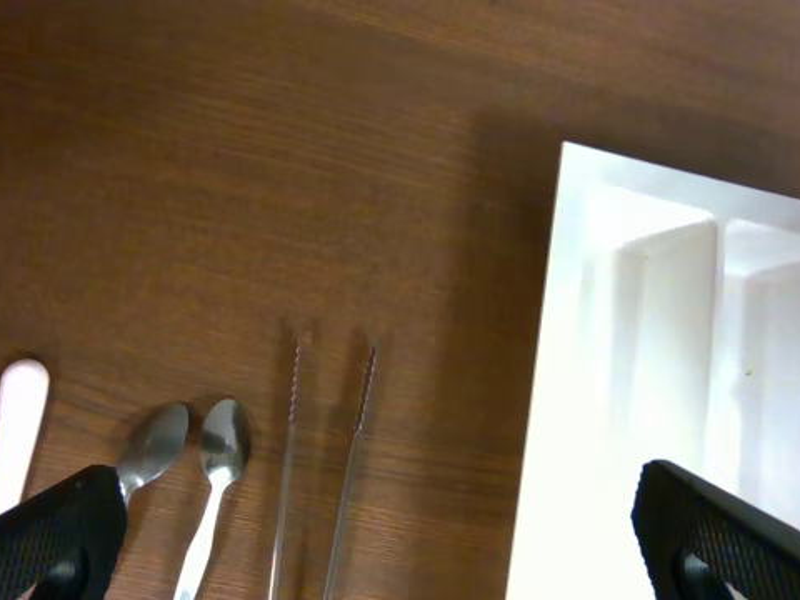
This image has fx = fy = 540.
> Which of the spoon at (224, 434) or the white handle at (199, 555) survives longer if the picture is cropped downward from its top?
the white handle
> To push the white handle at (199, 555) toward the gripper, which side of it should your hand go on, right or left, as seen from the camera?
left
